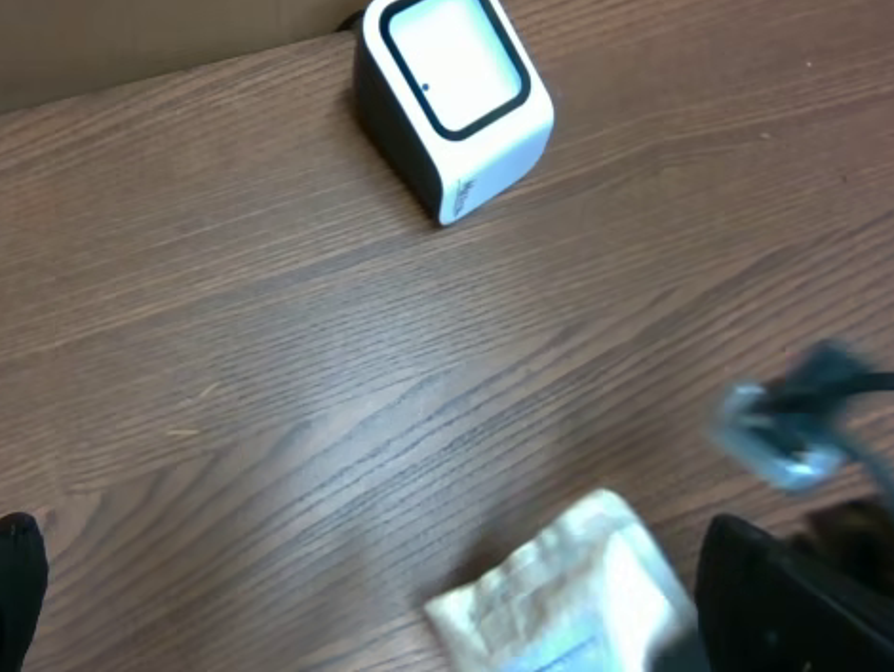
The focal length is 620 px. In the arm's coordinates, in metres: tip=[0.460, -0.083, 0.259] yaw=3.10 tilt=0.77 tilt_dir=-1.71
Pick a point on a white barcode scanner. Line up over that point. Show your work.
White barcode scanner: at (455, 103)
Where the gripper would land: (313, 535)
Error right in the image ≈ 0.070 m
Error up in the image ≈ 0.235 m
Image right, in the arm's axes = (cos(yaw), sin(yaw)) = (cos(3.10), sin(3.10)) = (-0.999, 0.042)
Image up, in the arm's axes = (-sin(yaw), cos(yaw)) = (-0.042, -0.999)
Move = error right × image right + error up × image up = 0.070 × (-0.999, 0.042) + 0.235 × (-0.042, -0.999) = (-0.080, -0.232) m
Goal = tip + move = (0.460, -0.083) + (-0.080, -0.232) = (0.380, -0.315) m
Distance to move = √((-0.080)² + (-0.232)²) = 0.245 m
Lined up before moving (within 0.02 m)? 0.245 ≥ 0.02, so no
